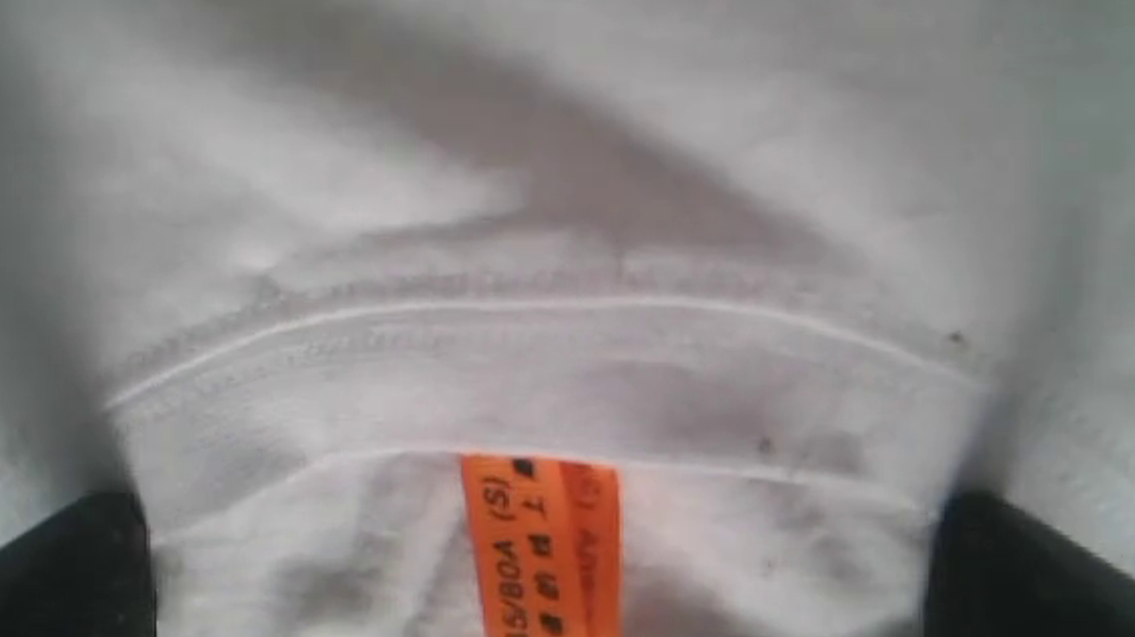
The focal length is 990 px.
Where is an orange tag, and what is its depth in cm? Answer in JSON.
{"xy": [540, 513], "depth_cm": 10.9}
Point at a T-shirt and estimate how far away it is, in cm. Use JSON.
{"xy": [746, 181], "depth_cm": 9.8}
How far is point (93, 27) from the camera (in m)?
0.095
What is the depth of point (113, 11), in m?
0.095
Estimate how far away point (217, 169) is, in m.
0.099
